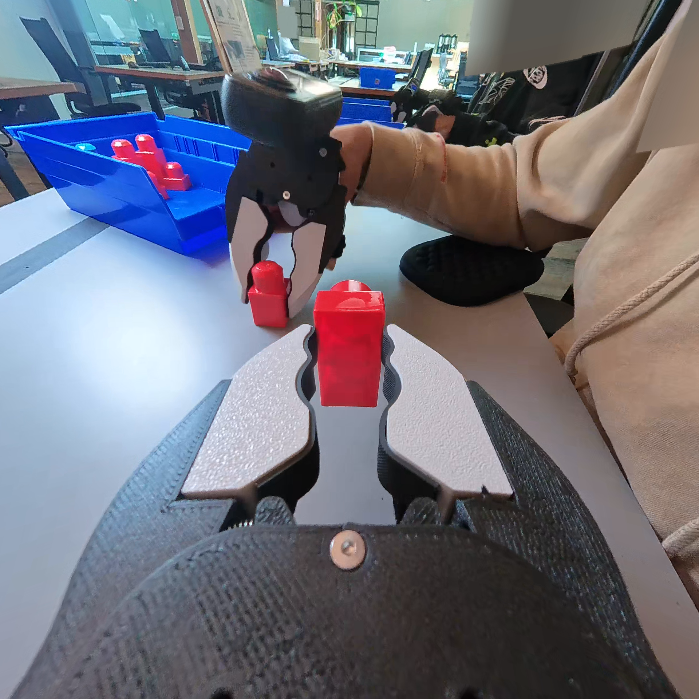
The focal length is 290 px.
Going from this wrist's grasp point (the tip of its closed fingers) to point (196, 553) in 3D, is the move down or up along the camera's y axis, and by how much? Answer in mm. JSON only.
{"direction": "down", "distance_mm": 43}

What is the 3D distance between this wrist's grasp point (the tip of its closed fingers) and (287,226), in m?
0.185

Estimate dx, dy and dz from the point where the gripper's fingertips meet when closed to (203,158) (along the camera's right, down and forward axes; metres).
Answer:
(-0.252, -0.322, 0.362)

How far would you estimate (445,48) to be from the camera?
15.383 feet

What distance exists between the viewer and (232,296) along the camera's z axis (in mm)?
320

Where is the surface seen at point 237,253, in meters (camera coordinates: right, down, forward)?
(-0.099, -0.085, 0.260)

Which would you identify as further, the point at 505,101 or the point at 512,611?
the point at 505,101

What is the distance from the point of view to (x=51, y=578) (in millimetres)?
147

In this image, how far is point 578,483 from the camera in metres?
0.194

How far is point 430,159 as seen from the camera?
30.3 centimetres

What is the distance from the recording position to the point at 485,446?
73 mm

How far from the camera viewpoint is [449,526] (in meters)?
0.066

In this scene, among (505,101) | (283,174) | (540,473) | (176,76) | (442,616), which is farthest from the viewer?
(176,76)

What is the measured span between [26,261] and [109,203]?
115mm

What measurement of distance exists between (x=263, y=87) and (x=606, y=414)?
0.988 feet

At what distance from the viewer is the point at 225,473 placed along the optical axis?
2.59 inches

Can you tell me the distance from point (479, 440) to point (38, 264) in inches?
19.42

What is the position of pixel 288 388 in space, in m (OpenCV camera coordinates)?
(-0.019, 0.012, 0.090)

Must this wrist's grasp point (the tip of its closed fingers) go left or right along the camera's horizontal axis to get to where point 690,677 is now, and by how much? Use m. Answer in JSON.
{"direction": "right", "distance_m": 0.156}

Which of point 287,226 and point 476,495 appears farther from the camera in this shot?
point 287,226

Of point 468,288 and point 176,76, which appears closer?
point 468,288

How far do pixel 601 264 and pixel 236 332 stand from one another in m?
0.326

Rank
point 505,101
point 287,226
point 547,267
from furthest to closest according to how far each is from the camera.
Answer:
1. point 547,267
2. point 505,101
3. point 287,226

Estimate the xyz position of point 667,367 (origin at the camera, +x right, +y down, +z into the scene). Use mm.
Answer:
(204, 11, 188)

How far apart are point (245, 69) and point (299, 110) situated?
1.090 m

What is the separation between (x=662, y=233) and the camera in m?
0.208

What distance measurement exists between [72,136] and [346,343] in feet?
1.958
